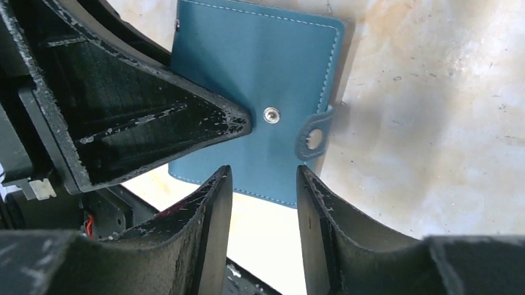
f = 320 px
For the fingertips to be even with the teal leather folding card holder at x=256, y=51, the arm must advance 1.8 inches.
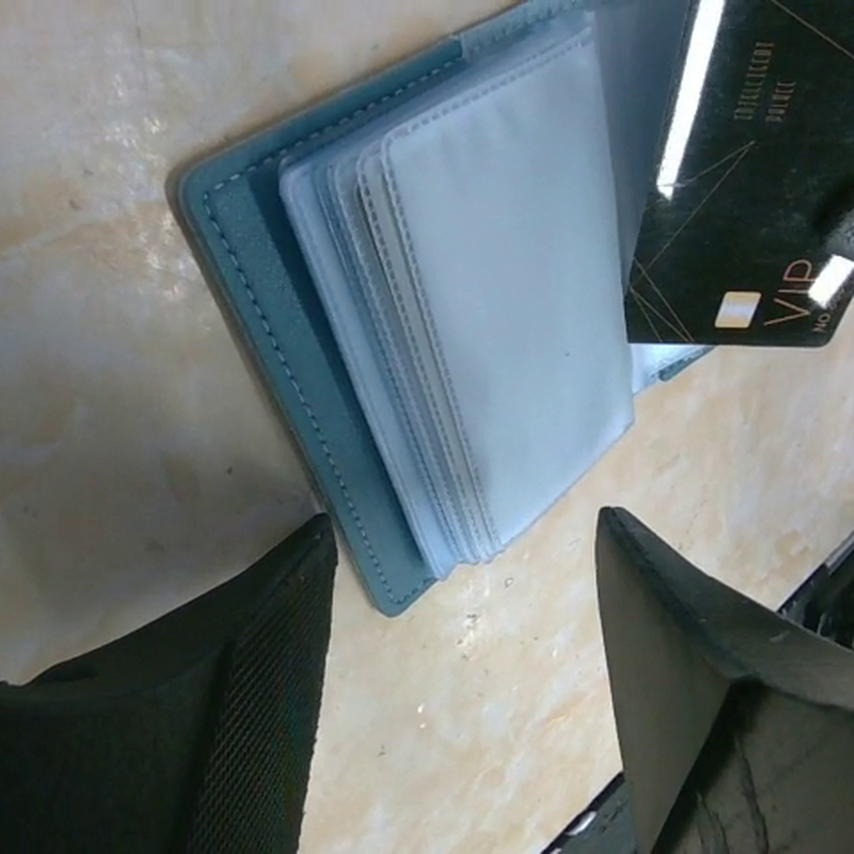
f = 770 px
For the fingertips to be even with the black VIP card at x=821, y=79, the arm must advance 2.4 inches.
